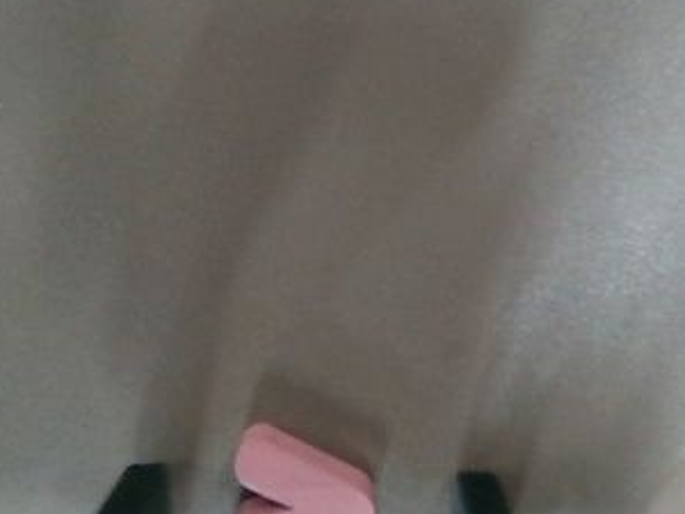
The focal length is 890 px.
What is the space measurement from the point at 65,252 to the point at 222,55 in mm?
43

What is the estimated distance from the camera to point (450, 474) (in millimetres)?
156

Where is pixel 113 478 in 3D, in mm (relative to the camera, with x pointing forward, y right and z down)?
(160, -40, 39)

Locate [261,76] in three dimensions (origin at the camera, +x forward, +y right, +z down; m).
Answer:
(0.144, -0.013, -0.030)

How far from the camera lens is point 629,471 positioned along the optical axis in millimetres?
154

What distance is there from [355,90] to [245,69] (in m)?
0.018

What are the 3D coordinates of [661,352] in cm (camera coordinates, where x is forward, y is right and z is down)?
(14.9, 5.4, 1.6)

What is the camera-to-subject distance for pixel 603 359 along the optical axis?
0.150 meters

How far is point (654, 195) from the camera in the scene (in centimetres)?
14.4

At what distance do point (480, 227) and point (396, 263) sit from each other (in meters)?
0.015

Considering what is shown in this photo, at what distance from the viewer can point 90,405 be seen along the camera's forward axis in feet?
0.517

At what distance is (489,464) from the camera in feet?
0.509

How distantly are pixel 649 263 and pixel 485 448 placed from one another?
0.139 feet

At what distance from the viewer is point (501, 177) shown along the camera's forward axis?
0.145 m

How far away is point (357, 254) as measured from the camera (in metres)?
0.149

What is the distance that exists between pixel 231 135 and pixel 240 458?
0.053 m

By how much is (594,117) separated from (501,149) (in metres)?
0.016

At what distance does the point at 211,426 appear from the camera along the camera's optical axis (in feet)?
0.515
